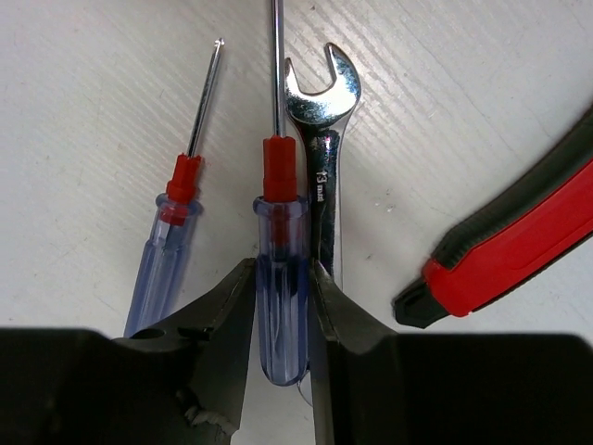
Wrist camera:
axial distance tip to the silver wrench near (320, 115) (metres) = 0.037
the silver wrench near (320, 115) lateral side = right
lateral gap to the screwdriver near (165, 254) (metres; count right as positive) = -0.046
the screwdriver near (165, 254) depth estimate (metres) = 0.145
